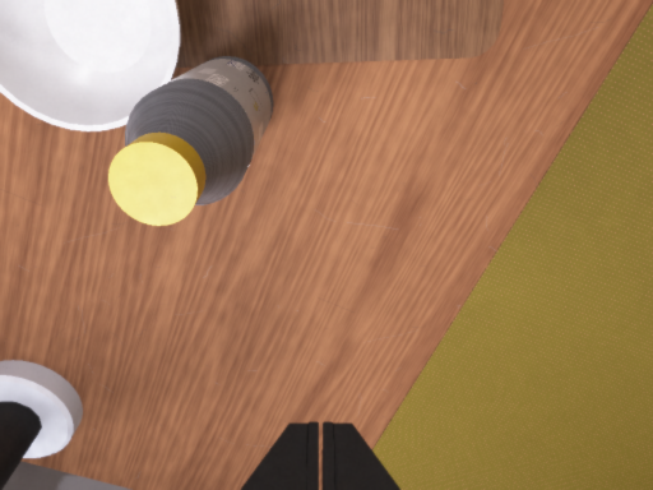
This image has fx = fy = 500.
Query: Determine the distance from the spot at pixel (356, 15) to the spot at pixel (120, 305). Report lengths in centimetres. Round it.
Result: approximately 26 cm
Query: In terms of distance from the camera, does the bottle @ (191, 141) exceed the spot at pixel (93, 51)? Yes or no?
Result: no
Query: Looking at this photo, would you say the spot at pixel (120, 305) is nearer to the camera than the spot at pixel (389, 75)? Yes or no?
Result: no
Query: Range to the bowl @ (86, 58)? Report lengths in centimetres. Round it.
Result: approximately 29 cm
Query: does the camera sit more than 49 cm from the spot at pixel (61, 40)
Yes or no?
Result: no
Query: the depth at the spot at pixel (356, 15)? Report lengths in centimetres. Round it.
Result: approximately 28 cm
